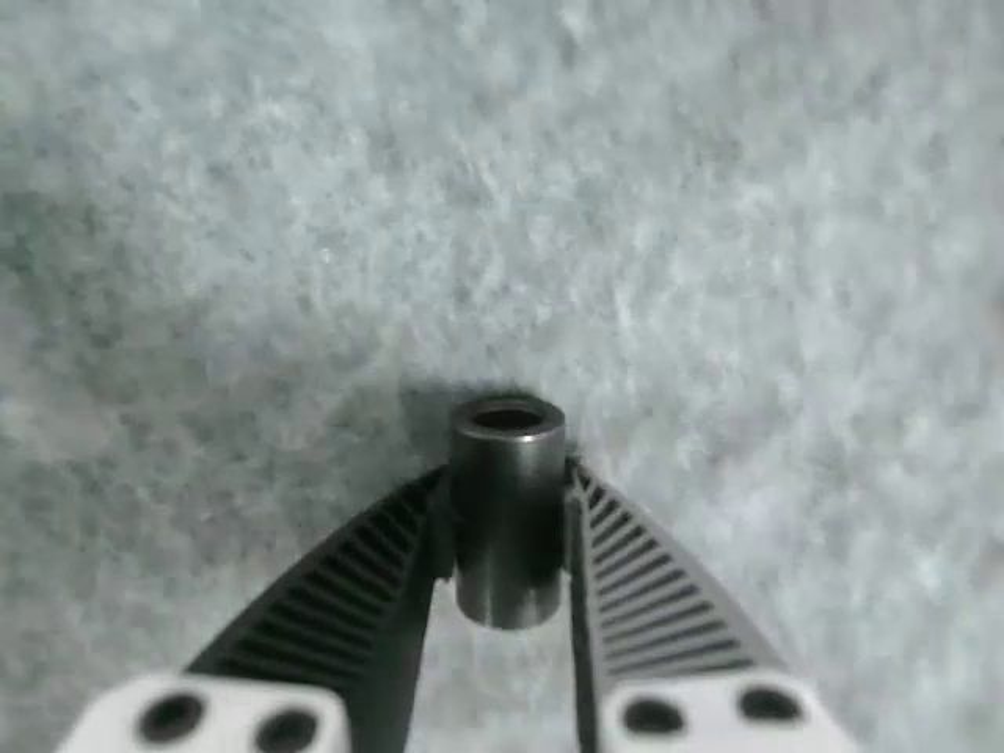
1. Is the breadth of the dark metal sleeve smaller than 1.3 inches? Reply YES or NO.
YES.
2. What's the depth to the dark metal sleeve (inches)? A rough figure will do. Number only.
4
